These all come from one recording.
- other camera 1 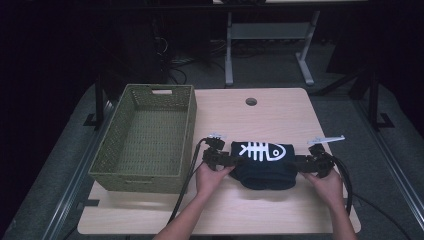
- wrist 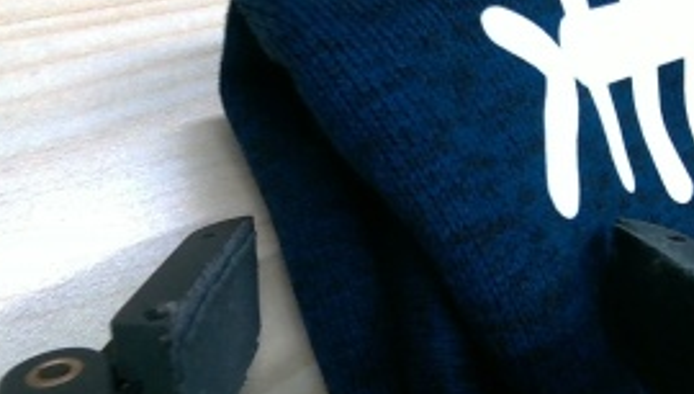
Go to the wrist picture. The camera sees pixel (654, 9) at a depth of 11.8 centimetres.
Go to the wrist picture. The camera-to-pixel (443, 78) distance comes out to 9.0 centimetres.
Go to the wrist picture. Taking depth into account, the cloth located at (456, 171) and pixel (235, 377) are 4.5 centimetres apart.
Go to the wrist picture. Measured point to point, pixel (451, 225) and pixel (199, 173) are 5.9 centimetres apart.
